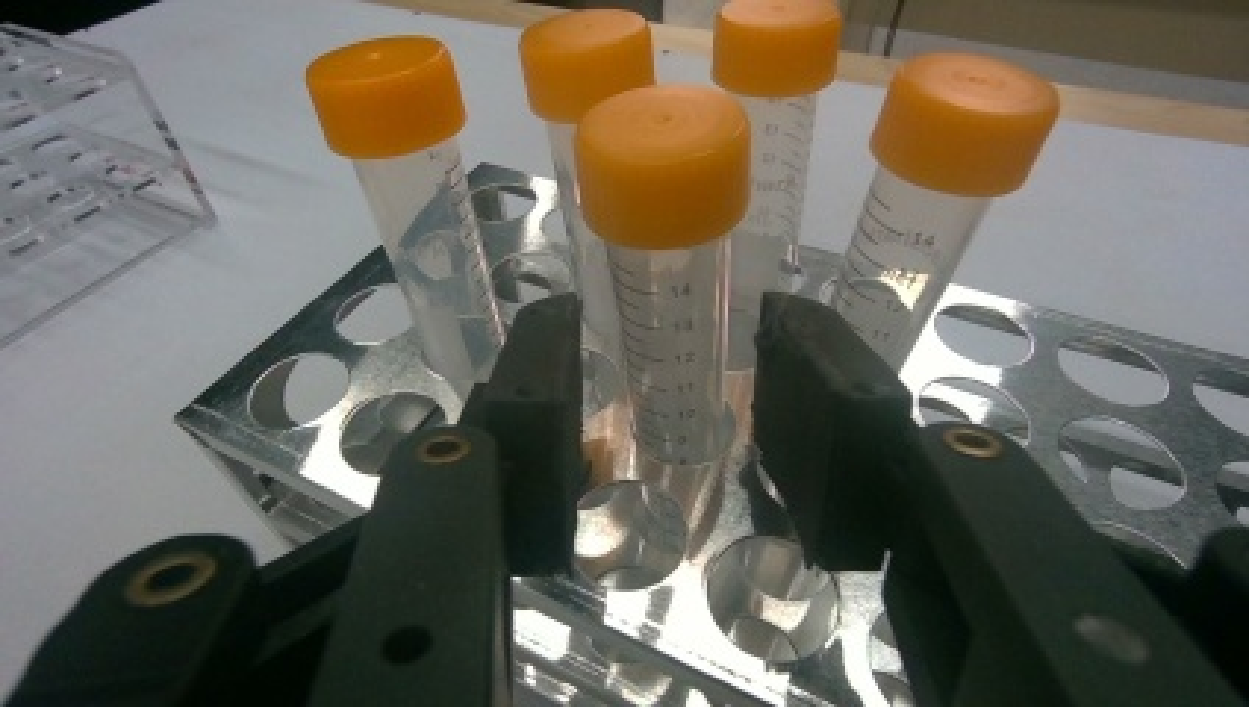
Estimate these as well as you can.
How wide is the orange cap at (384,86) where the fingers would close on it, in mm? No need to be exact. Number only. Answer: 20
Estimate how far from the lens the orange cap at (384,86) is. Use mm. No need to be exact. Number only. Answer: 87
